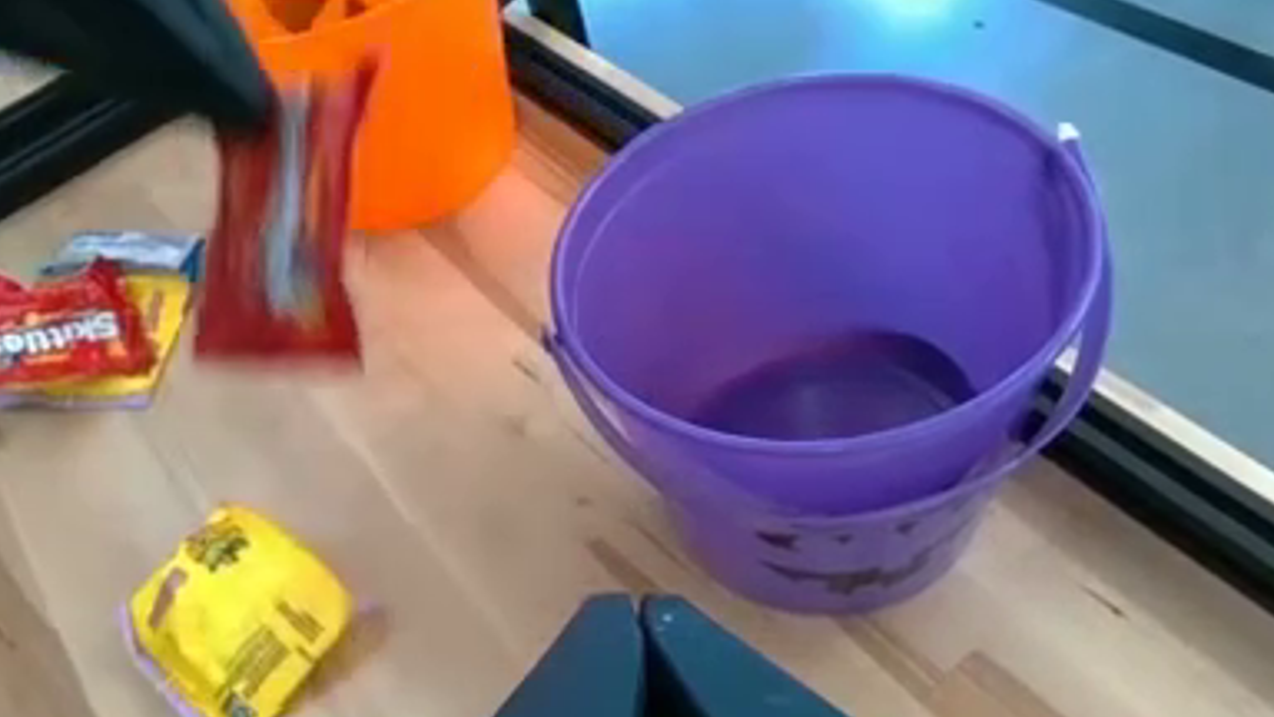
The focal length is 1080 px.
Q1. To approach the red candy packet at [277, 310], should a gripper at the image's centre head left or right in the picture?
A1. left

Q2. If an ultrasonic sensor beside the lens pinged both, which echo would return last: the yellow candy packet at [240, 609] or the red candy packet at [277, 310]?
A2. the yellow candy packet

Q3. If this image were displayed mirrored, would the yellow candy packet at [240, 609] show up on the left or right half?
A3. right

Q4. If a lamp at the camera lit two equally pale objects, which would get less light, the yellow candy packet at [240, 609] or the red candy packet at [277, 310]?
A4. the yellow candy packet

